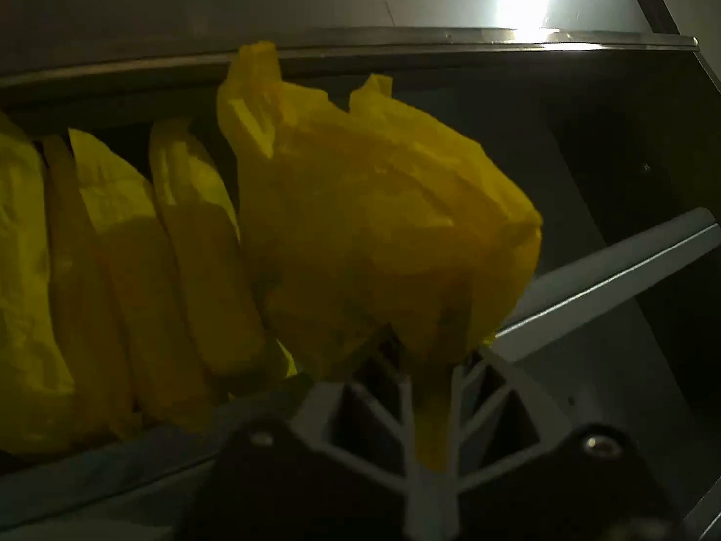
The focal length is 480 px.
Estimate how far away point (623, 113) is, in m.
0.354
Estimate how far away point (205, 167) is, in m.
0.148
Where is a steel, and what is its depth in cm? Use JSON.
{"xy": [566, 298], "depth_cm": 19.5}
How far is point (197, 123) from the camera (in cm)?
15.4
